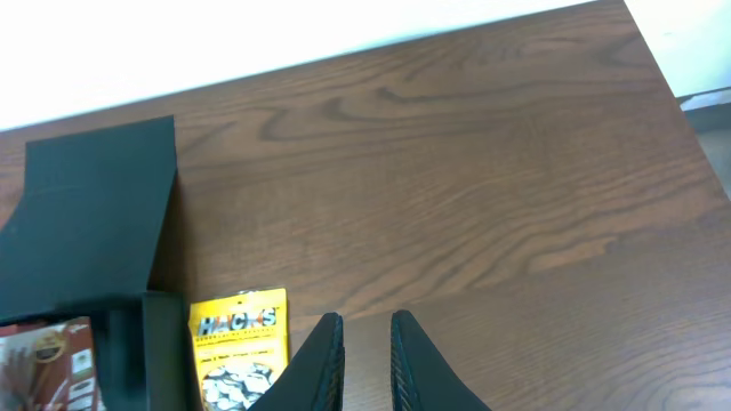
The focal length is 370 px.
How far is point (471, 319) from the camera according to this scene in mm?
431

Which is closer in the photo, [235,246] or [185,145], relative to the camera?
[235,246]

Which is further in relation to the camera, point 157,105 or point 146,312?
point 157,105

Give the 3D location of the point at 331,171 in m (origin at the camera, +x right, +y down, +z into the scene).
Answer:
(-0.039, -0.041, 0.481)

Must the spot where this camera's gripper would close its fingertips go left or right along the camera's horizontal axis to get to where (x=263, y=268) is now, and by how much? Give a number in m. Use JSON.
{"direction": "left", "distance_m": 0.120}

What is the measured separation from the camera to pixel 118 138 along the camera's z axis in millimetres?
498

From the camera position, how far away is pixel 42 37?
0.41 meters

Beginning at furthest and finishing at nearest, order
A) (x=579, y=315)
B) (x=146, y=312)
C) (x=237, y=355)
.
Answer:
(x=579, y=315)
(x=237, y=355)
(x=146, y=312)

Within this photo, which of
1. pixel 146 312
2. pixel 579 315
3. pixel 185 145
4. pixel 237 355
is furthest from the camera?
pixel 185 145

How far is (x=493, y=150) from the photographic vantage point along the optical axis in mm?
485

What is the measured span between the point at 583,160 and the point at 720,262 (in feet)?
0.64

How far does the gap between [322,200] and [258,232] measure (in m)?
0.09

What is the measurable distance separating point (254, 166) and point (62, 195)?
0.24 meters

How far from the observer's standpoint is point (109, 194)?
1.511ft

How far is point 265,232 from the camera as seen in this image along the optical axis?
1.518 ft

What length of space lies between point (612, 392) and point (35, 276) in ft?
2.10

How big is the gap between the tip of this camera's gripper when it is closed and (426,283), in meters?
0.36

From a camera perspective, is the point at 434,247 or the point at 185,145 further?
the point at 185,145

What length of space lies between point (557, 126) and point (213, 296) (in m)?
0.49

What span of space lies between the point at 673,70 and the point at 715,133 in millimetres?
720

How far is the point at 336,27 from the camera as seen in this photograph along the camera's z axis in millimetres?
487

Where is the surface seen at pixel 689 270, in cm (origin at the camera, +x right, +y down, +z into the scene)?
(39.3, 8.0, 44.1)

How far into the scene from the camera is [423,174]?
47.8 centimetres

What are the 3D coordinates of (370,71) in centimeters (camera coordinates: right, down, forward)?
(1.2, -18.5, 51.9)

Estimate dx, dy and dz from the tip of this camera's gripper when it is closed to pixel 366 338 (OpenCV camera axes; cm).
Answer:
(0.5, 12.1, 33.3)

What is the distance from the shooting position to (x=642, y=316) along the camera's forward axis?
42.8 centimetres

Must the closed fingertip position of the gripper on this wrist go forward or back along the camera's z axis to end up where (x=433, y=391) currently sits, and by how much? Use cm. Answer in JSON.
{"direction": "back", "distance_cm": 3.8}
